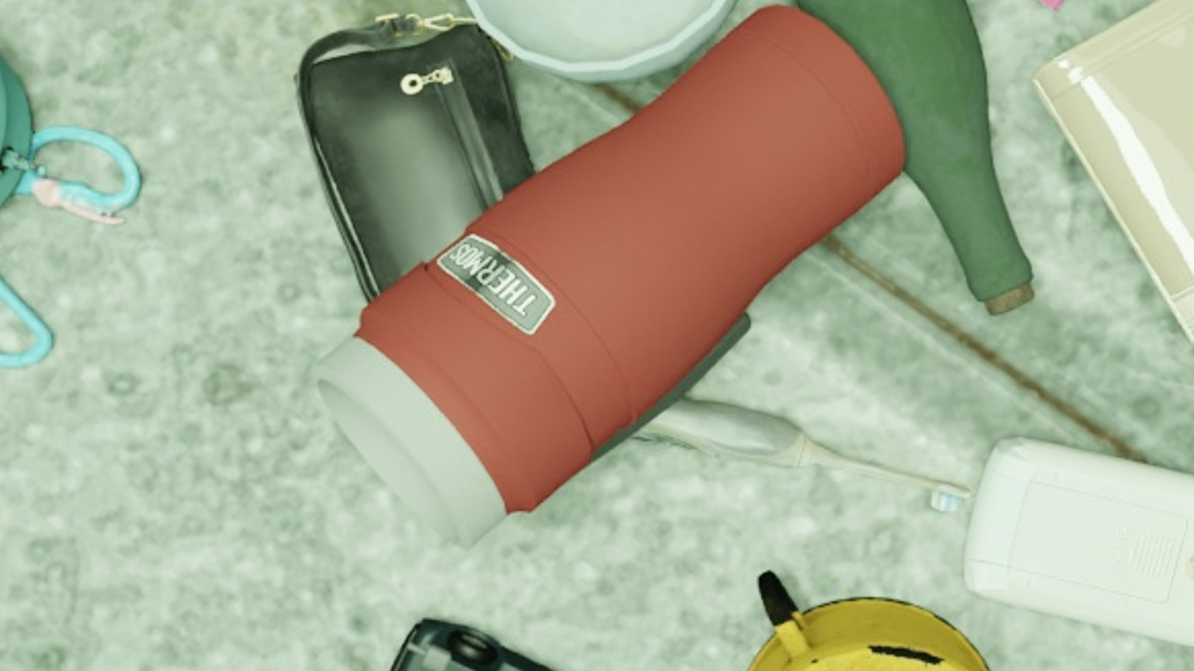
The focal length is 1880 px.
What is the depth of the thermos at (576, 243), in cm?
63.3
